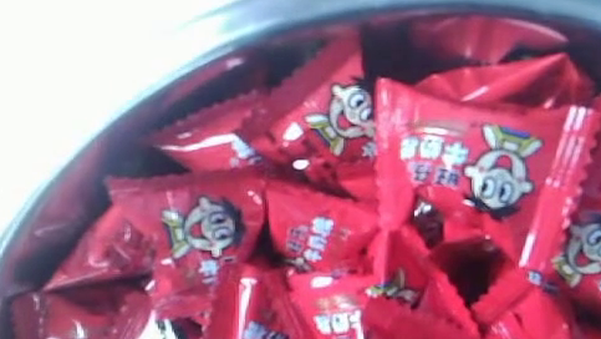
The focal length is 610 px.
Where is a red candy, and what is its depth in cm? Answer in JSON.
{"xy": [479, 162], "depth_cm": 11.1}
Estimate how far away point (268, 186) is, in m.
0.135
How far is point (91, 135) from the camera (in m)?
0.127
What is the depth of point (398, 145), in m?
0.118
